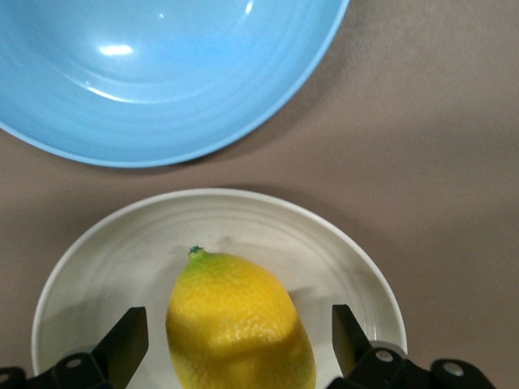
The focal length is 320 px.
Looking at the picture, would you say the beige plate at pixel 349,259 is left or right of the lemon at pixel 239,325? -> right
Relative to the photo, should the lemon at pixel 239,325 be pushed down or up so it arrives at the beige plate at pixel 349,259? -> up
